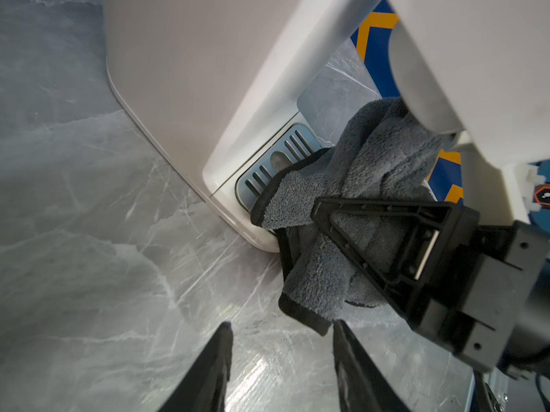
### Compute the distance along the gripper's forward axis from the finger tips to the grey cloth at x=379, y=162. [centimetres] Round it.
The grey cloth at x=379, y=162: 7 cm.

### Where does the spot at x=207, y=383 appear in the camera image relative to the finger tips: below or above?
The spot at x=207, y=383 appears below the finger tips in the camera image.

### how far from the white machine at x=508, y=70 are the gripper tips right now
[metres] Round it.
About 0.11 m from the white machine at x=508, y=70.

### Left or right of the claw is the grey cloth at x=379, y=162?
I'm going with right.

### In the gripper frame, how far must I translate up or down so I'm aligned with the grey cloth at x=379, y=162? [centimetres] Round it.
Shift 5 cm up.

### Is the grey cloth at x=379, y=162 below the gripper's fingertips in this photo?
No.

